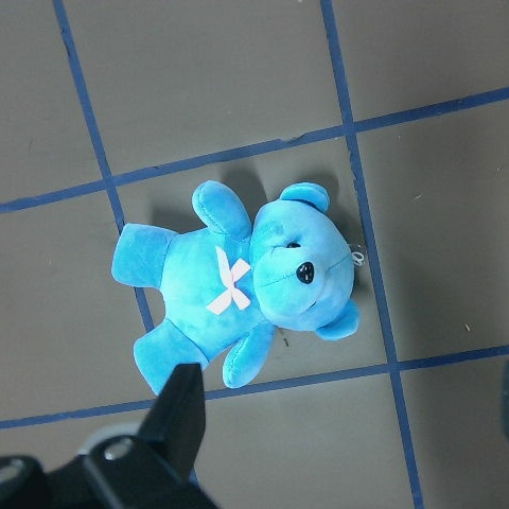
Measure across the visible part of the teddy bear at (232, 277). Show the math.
Physical size ≈ 15.4 cm
Opposite edges: (193, 193), (268, 352)
Size in the image = sqrt((268 - 193)^2 + (352 - 193)^2) = 176 px
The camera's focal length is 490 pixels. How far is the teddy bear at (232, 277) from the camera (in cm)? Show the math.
Distance = focal length * physical size / size in the image = 490 * 15.4 / 176 = 42.9 cm
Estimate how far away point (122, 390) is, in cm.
50.9
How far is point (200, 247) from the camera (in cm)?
42.7
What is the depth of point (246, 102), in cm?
45.2
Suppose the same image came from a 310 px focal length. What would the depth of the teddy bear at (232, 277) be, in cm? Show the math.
Distance = focal length * physical size / size in the image = 310 * 15.4 / 176 = 27.1 cm
